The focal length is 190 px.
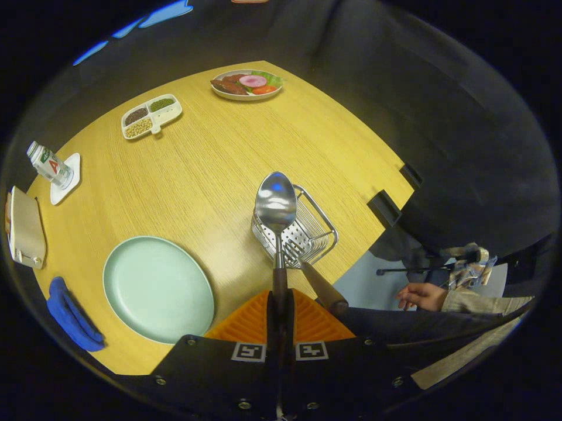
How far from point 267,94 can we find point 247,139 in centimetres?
19.4

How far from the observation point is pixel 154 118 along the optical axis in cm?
32.9

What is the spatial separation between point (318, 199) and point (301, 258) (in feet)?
0.453

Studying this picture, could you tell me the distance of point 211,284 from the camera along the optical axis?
25.7 cm

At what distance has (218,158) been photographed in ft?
1.125

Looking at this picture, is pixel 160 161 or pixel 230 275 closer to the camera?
pixel 230 275

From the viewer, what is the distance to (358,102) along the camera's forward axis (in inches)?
18.27

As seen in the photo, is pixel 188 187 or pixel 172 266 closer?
pixel 172 266

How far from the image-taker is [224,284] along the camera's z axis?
10.32 inches

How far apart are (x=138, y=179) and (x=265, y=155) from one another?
268mm

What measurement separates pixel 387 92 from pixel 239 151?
463 millimetres

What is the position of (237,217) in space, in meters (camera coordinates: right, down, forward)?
(-0.073, 0.014, 0.309)

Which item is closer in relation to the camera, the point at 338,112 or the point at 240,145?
the point at 240,145

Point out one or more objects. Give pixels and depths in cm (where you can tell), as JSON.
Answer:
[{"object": "white coaster", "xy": [60, 193]}, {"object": "metal spoon", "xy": [275, 206], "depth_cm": 15.3}, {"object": "wire cutlery holder", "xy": [314, 231]}, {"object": "blue cloth", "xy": [71, 316]}, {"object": "pale green plate", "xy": [158, 287], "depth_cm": 22.6}, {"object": "fork", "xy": [308, 266]}]

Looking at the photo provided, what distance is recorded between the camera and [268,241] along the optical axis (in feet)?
0.921

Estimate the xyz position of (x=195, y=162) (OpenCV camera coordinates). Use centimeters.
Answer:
(-16.5, -10.8, 32.8)

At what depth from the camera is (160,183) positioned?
0.295m

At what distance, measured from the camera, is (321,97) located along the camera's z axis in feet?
1.683
